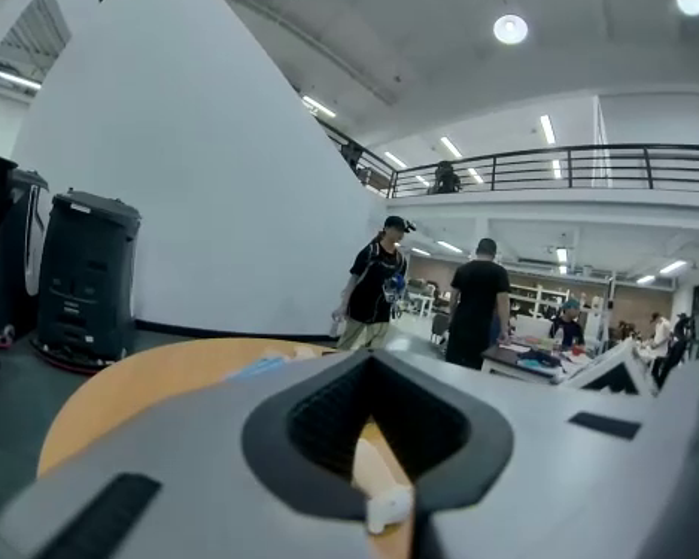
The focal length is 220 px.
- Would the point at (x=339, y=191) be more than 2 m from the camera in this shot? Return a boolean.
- true
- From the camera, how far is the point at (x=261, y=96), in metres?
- 1.6 m
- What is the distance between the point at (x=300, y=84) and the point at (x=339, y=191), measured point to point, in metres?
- 4.0 m
